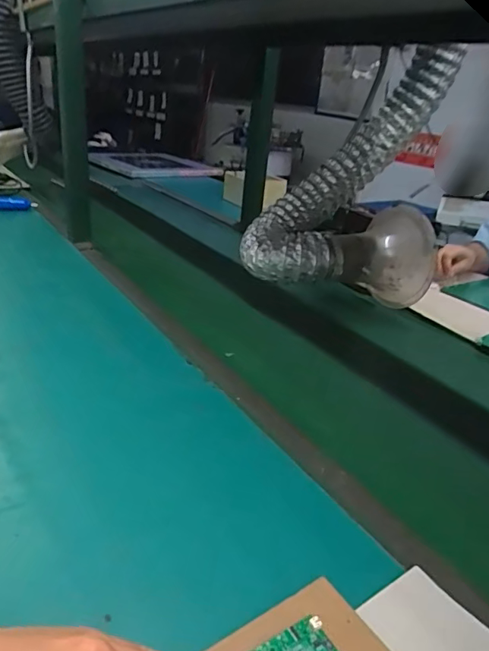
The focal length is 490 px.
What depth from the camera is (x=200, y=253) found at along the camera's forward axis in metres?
1.132

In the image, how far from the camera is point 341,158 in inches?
32.64

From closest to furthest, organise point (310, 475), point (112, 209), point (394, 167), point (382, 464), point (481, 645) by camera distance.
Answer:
point (481, 645), point (310, 475), point (382, 464), point (112, 209), point (394, 167)

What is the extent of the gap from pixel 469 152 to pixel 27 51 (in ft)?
6.832

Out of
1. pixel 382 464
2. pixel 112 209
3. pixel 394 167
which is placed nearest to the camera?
pixel 382 464

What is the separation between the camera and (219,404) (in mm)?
571

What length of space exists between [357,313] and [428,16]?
0.445m

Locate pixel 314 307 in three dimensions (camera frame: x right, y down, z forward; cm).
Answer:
(12.4, -3.1, 86.8)

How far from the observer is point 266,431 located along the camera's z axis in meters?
0.527

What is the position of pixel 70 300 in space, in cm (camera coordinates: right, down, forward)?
(-27.7, -3.9, 78.2)

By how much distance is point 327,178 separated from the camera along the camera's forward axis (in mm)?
817

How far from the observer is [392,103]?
0.803 meters

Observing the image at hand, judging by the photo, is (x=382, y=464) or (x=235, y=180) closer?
(x=382, y=464)

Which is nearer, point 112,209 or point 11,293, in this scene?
point 11,293

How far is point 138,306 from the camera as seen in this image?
2.524 ft

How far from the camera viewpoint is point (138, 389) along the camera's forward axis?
60.6cm

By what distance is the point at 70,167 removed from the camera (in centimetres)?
109.7

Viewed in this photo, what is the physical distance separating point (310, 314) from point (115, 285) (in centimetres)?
33.6

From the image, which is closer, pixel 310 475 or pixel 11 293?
pixel 310 475

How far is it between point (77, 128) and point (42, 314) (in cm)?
49.6

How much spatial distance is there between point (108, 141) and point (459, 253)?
80.69 inches

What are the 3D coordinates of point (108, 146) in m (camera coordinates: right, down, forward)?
(-0.683, -0.896, 2.470)

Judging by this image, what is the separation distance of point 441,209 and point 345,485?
6.673 feet
